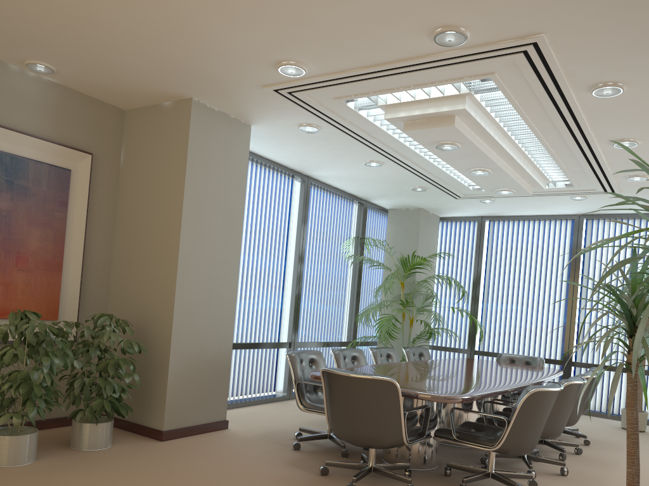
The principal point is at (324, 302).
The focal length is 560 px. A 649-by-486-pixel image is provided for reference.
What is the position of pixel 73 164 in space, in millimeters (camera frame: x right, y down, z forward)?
(-2252, -1240, 5008)

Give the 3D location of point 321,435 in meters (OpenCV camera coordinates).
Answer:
(-0.03, 1.22, 5.12)

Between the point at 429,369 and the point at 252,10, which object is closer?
the point at 252,10

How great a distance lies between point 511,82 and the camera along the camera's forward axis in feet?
13.4

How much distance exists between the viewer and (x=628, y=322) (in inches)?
84.7

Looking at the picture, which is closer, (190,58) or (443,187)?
(190,58)

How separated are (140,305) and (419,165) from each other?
3.54 m

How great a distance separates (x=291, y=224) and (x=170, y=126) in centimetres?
274

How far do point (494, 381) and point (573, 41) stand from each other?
2.85m

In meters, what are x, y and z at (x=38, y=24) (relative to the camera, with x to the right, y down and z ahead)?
(-1.94, -1.89, 3.79)

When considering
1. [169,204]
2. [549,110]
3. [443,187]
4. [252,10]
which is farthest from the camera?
[443,187]

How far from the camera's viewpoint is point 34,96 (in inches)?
185

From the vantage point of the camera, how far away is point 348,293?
8929mm

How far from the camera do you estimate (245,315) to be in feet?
22.4

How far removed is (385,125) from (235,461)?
3.37 metres

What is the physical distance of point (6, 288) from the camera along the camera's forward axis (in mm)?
4573

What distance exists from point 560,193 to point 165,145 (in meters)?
5.05

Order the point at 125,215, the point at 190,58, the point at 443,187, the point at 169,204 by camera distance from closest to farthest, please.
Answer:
the point at 190,58 → the point at 169,204 → the point at 125,215 → the point at 443,187

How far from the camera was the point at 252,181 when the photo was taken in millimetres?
6785

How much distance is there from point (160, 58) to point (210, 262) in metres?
1.81

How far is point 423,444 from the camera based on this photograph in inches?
185

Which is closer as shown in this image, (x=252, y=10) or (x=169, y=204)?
(x=252, y=10)

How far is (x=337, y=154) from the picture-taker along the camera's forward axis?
638 cm
